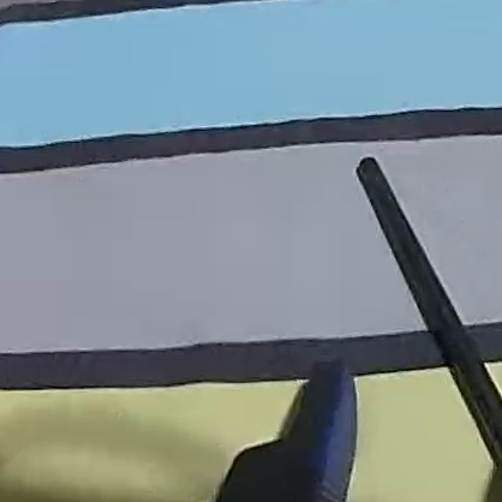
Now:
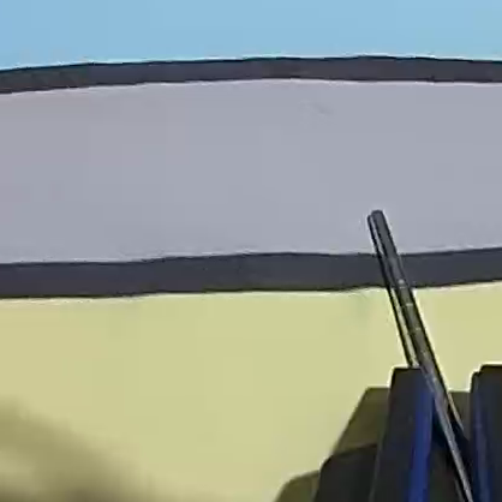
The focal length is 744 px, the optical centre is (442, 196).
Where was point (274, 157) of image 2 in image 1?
[318, 229]
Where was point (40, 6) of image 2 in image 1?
[76, 75]
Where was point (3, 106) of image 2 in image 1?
[40, 185]
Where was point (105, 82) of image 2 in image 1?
[142, 154]
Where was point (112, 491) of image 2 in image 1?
out of view
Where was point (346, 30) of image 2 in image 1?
[393, 82]
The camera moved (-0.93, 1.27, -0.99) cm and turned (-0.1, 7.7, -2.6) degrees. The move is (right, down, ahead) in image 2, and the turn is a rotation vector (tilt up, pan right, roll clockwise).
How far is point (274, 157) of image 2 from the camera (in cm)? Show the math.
Match in image 1: (318, 229)
Lens distortion: small
Corrected for the turn = (318, 229) rotated by (0.1, -7.7, 2.6) degrees = (211, 221)
Parallax in y = 221 - 157 = 64 px
Pixels from centre = 221 - 196 = 25 px
Depth = (focal length · move down - pixels from centre · move ahead) / parallax = (744 · 1.27 - 25 · (-0.99)) / 64 = (944.88 - (-24.75)) / 64 = 969.63 / 64 = 15.2 cm
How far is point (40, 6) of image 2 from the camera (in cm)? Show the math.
Match in image 1: (76, 75)
Lens distortion: too large to triangulate
Depth by eye ≈ 15.9 cm
